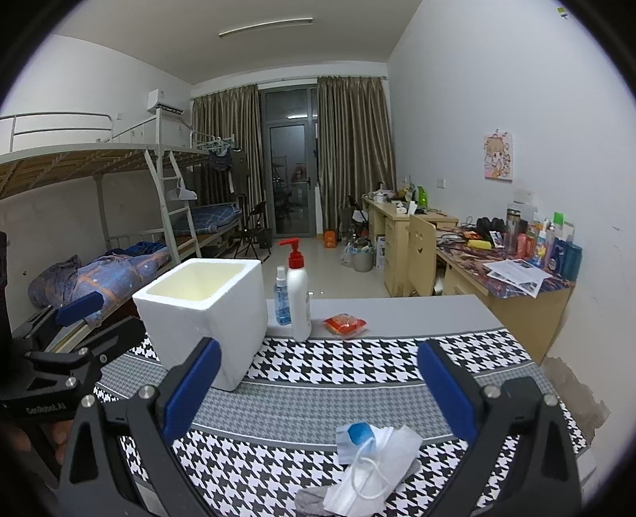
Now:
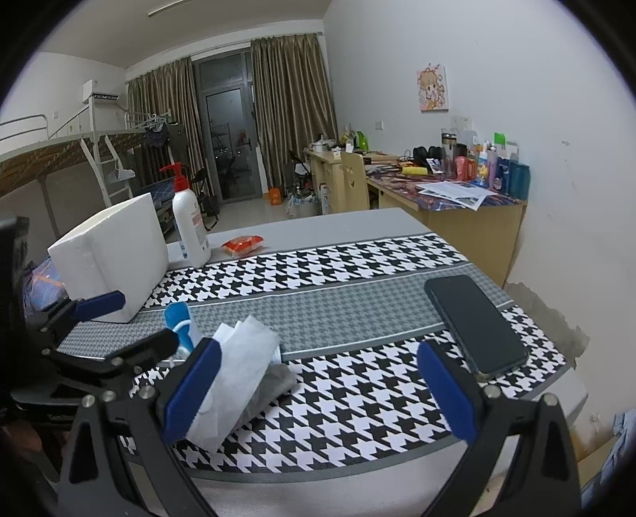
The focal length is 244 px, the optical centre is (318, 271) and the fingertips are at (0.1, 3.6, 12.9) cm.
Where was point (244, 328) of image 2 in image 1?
[400, 434]
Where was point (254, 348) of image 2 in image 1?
[409, 449]
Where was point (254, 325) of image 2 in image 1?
[408, 432]
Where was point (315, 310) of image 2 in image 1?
[424, 404]
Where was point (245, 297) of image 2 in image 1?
[360, 386]
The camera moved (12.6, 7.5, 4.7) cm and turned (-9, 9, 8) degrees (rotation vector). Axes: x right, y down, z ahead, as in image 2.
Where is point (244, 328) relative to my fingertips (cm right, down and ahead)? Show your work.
Same point in image 1: (400, 434)
Lens distortion: too large to triangulate
Depth ≈ 17.9 cm
Right of the camera ≈ -5.7 cm
Down from the camera ≈ 4.4 cm
From the fingertips = (right, down, depth) − fingertips = (-5.7, 4.4, 17.9) − (0.1, 3.6, 12.9) = (-5.8, 0.8, 5.0) cm
Would the fingertips close on that exact spot? no
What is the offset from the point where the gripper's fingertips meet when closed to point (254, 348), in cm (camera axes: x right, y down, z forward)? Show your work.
Same point in image 1: (409, 449)
Lens distortion: too large to triangulate
Depth ≈ 17.3 cm
Right of the camera ≈ -4.9 cm
Down from the camera ≈ 5.9 cm
From the fingertips = (right, down, depth) − fingertips = (-4.9, 5.9, 17.3) − (0.1, 3.6, 12.9) = (-5.0, 2.3, 4.4) cm
Would the fingertips close on that exact spot? no
